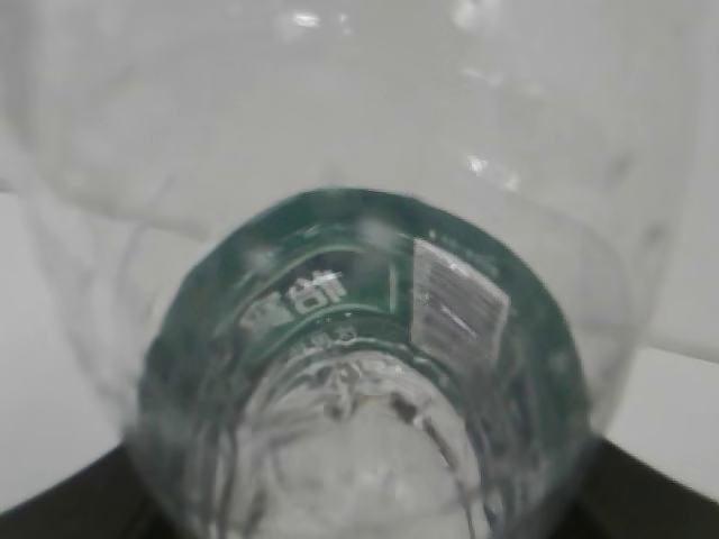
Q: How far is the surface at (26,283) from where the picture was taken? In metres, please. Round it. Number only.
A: 0.51
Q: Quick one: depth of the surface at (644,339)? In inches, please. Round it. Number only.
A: 21
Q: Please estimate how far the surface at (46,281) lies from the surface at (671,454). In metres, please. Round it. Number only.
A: 0.56
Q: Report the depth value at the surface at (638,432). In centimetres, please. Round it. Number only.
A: 45
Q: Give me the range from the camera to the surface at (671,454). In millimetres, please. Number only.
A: 438
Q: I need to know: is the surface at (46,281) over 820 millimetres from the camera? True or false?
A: false
